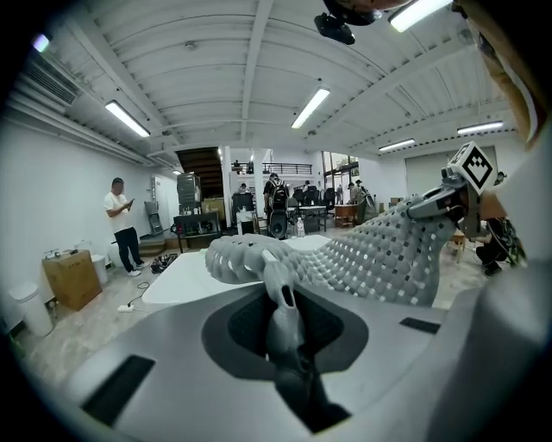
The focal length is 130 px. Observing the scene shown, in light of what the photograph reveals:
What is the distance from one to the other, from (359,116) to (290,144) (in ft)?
6.266

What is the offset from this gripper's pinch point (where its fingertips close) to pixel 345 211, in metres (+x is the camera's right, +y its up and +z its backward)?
(2.172, 0.372, -3.893)

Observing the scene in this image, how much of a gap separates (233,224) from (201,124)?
2553 mm

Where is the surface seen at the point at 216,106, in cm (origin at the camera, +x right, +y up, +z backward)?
(-111.1, 205.8, -178.1)

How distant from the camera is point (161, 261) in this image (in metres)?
1.761

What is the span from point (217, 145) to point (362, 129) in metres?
3.823

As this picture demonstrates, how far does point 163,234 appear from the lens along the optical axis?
10.561 feet

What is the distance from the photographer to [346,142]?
3.524m

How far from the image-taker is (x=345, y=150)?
390.8 cm

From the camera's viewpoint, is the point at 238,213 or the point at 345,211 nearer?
the point at 238,213

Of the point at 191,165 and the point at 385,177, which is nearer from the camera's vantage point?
the point at 191,165

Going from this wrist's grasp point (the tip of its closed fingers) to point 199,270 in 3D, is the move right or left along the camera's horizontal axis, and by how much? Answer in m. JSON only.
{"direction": "left", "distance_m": 0.542}

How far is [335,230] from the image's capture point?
150.80 inches

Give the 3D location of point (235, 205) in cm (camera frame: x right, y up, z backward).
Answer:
(-115.7, 39.6, -336.2)

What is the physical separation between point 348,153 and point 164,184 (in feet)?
22.422

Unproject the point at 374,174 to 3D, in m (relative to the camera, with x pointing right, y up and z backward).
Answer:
(4.181, 2.006, -4.786)

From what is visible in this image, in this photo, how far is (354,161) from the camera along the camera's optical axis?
15.981 feet

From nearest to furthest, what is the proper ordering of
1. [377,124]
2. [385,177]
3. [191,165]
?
[377,124] → [191,165] → [385,177]

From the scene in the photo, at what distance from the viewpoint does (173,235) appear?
122.52 inches

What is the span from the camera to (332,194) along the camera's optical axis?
453.5 cm

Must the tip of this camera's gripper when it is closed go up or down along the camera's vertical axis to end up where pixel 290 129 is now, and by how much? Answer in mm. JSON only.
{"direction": "up", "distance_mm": 2353}

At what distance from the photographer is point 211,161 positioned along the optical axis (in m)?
3.537

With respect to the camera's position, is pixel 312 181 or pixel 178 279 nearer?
pixel 178 279

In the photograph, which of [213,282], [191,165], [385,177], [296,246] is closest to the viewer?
[213,282]

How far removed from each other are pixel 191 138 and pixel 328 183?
16.727 feet

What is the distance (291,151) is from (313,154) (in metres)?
0.945

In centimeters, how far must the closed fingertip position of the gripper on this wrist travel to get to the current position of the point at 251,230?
283.2
